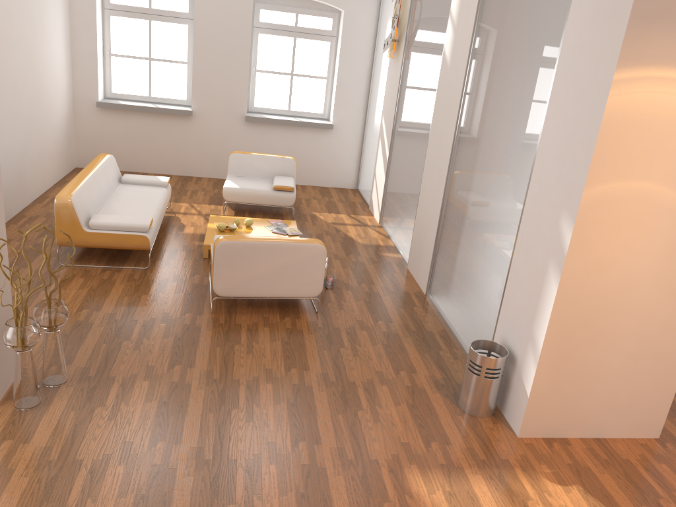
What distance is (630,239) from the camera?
3306 millimetres

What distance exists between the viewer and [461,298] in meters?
4.83

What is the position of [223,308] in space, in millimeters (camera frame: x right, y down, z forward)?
(-964, 464, 4928)

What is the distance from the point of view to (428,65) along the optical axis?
20.0 feet

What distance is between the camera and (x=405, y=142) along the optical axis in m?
6.78

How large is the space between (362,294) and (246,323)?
1268mm

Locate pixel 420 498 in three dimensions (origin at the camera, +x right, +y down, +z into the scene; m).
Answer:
(0.44, 1.30, 3.11)

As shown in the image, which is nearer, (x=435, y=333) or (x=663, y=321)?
(x=663, y=321)

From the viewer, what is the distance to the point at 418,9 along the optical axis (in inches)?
259

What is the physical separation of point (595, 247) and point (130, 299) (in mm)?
3587

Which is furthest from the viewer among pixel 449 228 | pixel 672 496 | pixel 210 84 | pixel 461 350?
pixel 210 84

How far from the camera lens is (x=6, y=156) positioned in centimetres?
617

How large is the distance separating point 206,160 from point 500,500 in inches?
277

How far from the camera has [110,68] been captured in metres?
8.62

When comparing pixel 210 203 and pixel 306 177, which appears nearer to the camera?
pixel 210 203

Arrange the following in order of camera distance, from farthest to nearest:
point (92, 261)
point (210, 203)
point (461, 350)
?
point (210, 203), point (92, 261), point (461, 350)

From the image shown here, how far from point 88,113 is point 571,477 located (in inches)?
309

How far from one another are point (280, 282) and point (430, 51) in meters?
3.00

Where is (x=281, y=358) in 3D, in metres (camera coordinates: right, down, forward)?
(-0.41, 0.77, 4.28)

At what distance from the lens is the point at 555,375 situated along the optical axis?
357cm

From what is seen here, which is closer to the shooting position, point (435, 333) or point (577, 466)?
point (577, 466)

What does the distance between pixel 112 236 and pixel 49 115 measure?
3.08 meters

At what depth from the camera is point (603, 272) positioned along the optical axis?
3.36m
